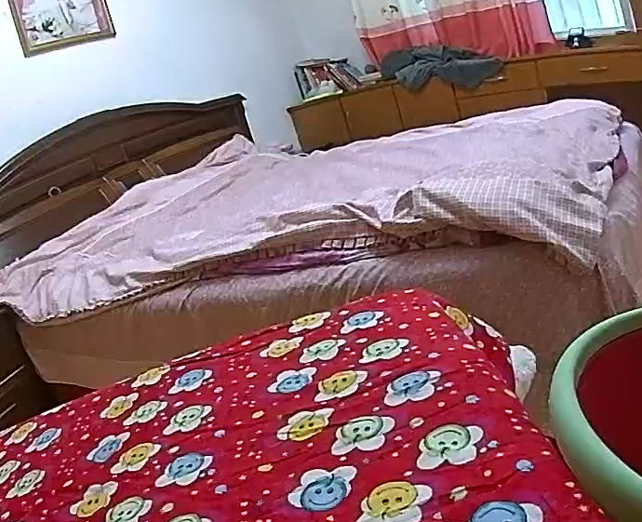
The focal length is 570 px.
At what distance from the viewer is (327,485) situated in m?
0.295

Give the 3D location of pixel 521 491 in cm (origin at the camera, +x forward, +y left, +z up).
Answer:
(24.1, -9.5, -10.5)

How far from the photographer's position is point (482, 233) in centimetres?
95.0

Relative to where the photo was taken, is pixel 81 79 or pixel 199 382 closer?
pixel 199 382

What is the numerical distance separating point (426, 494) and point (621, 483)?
9.8cm

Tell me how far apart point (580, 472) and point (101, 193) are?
2.629 meters

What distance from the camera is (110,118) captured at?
269.1 centimetres

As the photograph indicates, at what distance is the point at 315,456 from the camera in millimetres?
326

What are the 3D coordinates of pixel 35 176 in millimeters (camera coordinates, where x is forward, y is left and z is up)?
(2345, 1256, 459)

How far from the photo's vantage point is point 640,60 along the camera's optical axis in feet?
8.538

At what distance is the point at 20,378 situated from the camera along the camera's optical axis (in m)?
1.847

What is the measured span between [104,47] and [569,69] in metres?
2.431

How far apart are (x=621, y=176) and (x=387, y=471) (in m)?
1.229

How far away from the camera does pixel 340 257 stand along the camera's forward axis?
3.671 ft

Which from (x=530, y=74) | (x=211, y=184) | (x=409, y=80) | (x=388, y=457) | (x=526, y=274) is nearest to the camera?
(x=388, y=457)

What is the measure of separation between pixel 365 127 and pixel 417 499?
3.574 meters

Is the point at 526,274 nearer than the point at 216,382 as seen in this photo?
No

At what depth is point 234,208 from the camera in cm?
193.8

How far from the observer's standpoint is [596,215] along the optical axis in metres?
0.867

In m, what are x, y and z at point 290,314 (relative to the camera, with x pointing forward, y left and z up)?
(1.167, 0.061, -0.108)

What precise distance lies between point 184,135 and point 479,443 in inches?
119.23

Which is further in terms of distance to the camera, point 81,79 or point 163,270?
point 81,79

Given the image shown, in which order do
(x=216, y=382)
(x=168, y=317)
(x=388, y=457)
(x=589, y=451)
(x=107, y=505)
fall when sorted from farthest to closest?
(x=168, y=317)
(x=216, y=382)
(x=107, y=505)
(x=388, y=457)
(x=589, y=451)
